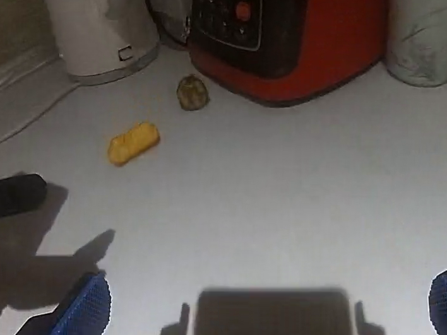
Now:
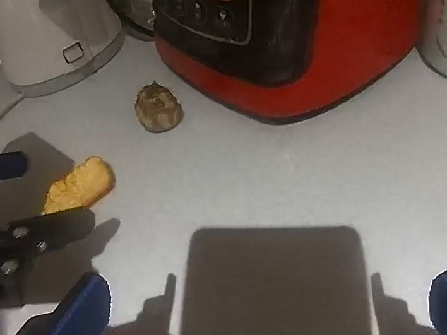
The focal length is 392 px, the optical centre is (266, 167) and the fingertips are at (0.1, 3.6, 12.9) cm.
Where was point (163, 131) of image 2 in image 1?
[195, 109]
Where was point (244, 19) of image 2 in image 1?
[255, 34]
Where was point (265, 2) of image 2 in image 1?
[269, 24]
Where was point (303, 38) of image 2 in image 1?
[295, 49]
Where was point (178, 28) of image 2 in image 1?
[208, 38]
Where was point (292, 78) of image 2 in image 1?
[287, 76]
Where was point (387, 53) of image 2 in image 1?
[357, 61]
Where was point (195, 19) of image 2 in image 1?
[221, 33]
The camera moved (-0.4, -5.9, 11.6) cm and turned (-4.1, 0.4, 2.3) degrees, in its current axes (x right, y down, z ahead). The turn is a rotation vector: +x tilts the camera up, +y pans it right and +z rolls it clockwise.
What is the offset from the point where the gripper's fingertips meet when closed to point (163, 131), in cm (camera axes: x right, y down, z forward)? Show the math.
Same point in image 1: (195, 109)
Lens distortion: small
Corrected for the turn = (195, 109) rotated by (4.1, -0.4, -2.3) degrees = (188, 83)
Shift in y = 83 − 131 = -48 px
Pixels from centre = 83 − 167 = -84 px
Depth = (focal length × move down − pixels from centre × move ahead) / shift = (392 × (-5.9) − (-84) × 11.6) / (-48) = (-2312.8 − (-974.4)) / (-48) = -1338.4 / (-48) = 27.9 cm
Right of the camera ≈ -7.6 cm
Down from the camera ≈ -2.6 cm
From the fingertips = (right, down, depth) − fingertips = (-7.6, -2.6, 27.9) − (0.1, 3.6, 12.9) = (-7.7, -6.2, 15.0) cm
Between the fingers? no
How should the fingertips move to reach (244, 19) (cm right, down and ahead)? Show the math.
Same point in image 1: (255, 34)
Lens distortion: small
Corrected for the turn = (255, 34) rotated by (4.1, -0.4, -2.3) degrees = (246, 2)
Shift in y = 2 − 19 = -17 px
Pixels from centre = 2 − 167 = -165 px
Depth = (focal length × move down − pixels from centre × move ahead) / shift = (392 × (-5.9) − (-165) × 11.6) / (-17) = (-2312.8 − (-1914)) / (-17) = -398.8 / (-17) = 23.5 cm
Right of the camera ≈ -1.4 cm
Down from the camera ≈ -9.3 cm
From the fingertips = (right, down, depth) − fingertips = (-1.4, -9.3, 23.5) − (0.1, 3.6, 12.9) = (-1.5, -12.9, 10.6) cm
Between the fingers? no
